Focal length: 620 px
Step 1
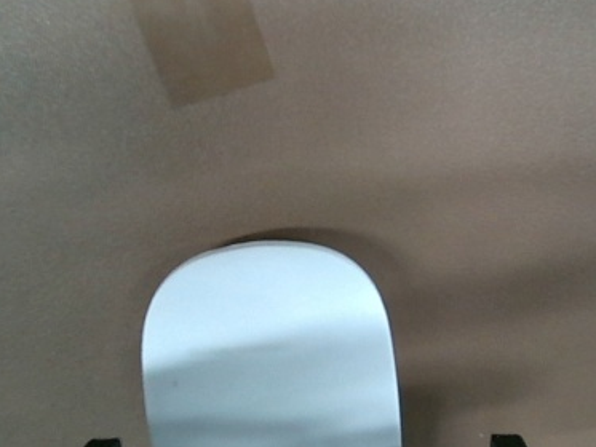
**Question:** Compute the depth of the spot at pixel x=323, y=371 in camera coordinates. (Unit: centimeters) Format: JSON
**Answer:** {"answer_cm": 14.5}

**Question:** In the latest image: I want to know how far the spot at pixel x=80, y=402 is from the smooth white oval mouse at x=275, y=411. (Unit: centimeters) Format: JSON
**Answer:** {"answer_cm": 5.6}

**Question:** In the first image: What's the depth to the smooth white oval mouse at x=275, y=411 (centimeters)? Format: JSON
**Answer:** {"answer_cm": 14.8}

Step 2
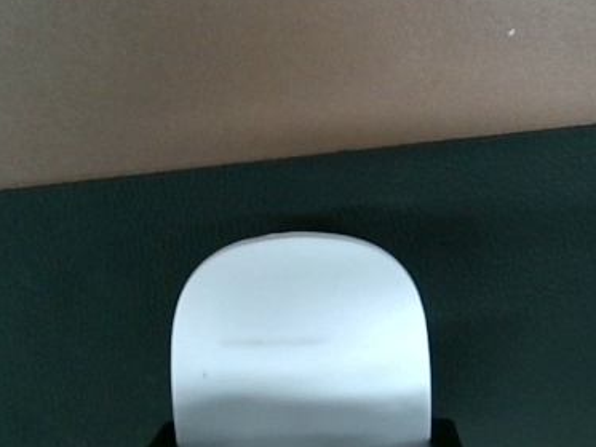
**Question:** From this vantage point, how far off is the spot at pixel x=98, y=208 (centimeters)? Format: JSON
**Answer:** {"answer_cm": 15.8}

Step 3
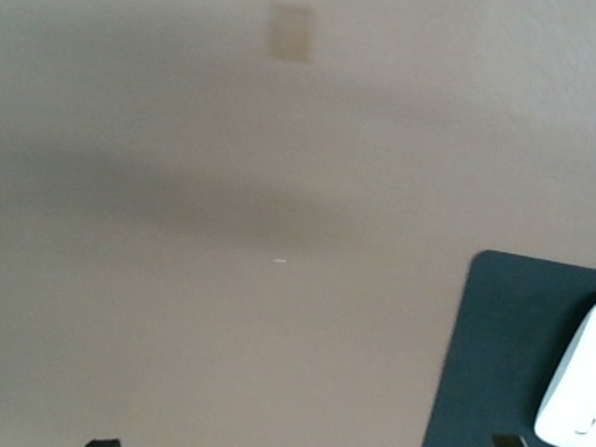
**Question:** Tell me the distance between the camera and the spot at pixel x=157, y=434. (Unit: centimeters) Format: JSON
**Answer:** {"answer_cm": 42.9}

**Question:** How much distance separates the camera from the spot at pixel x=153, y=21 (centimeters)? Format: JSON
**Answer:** {"answer_cm": 34.4}

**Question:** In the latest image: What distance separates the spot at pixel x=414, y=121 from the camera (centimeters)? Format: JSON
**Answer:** {"answer_cm": 34.8}

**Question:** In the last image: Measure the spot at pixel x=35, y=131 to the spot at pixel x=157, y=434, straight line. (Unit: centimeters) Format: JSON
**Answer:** {"answer_cm": 21.3}

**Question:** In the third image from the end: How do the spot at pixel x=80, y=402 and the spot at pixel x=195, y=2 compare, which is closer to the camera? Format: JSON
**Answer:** {"answer": "spot at pixel x=195, y=2"}

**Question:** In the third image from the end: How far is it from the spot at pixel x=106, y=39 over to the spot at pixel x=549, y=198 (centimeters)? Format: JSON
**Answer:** {"answer_cm": 10.6}

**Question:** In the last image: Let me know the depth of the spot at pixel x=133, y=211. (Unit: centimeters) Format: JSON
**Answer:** {"answer_cm": 38.0}

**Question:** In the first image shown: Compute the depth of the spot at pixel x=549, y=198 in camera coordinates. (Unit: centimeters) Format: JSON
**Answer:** {"answer_cm": 14.3}

